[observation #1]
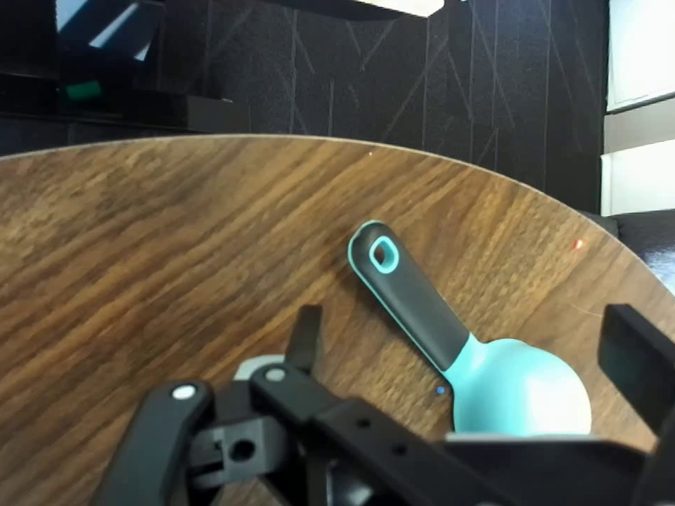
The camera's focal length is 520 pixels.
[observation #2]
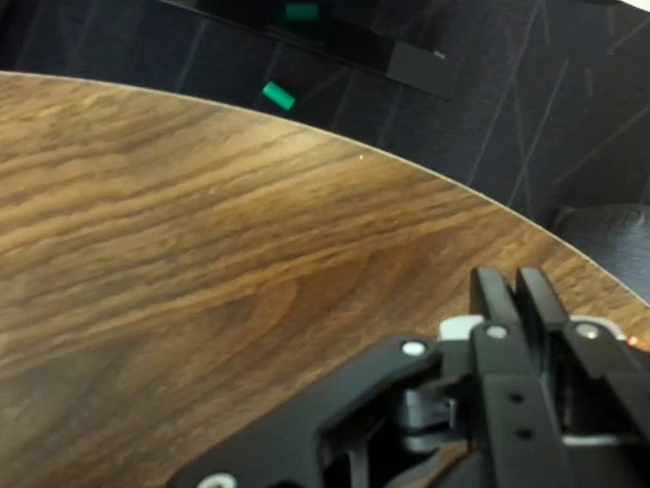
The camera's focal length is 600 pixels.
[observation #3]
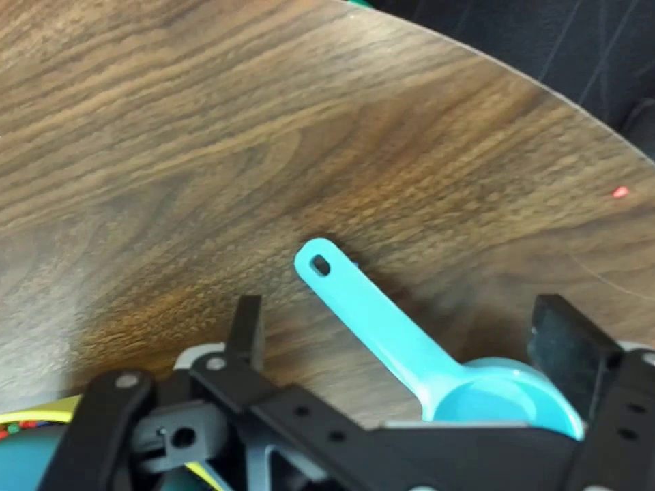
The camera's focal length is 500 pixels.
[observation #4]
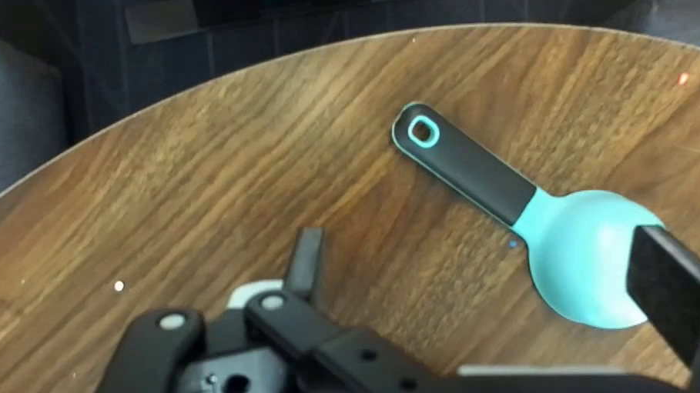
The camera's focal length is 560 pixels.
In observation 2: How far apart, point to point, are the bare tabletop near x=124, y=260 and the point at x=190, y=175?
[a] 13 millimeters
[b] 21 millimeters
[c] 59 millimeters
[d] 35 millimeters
[d] 35 millimeters

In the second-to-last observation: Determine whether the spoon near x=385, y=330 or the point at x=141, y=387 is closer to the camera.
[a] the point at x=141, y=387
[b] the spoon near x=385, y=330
[a] the point at x=141, y=387

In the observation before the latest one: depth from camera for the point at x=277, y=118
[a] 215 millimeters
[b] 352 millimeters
[a] 215 millimeters

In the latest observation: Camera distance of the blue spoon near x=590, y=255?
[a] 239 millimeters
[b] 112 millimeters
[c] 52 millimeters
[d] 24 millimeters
[a] 239 millimeters

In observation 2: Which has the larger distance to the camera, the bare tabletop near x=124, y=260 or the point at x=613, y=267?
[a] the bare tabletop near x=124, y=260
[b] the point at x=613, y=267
[b] the point at x=613, y=267

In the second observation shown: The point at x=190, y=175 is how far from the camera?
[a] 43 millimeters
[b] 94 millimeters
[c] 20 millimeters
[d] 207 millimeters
[d] 207 millimeters

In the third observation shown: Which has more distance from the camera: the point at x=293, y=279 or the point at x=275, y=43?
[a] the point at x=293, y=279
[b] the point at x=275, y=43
[a] the point at x=293, y=279

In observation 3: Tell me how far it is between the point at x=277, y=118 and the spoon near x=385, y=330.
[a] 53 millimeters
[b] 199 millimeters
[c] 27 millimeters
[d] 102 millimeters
[d] 102 millimeters

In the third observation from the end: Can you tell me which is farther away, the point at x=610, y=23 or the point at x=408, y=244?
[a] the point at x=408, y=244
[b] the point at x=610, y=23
[b] the point at x=610, y=23

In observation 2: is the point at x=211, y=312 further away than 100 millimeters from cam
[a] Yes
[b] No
[a] Yes

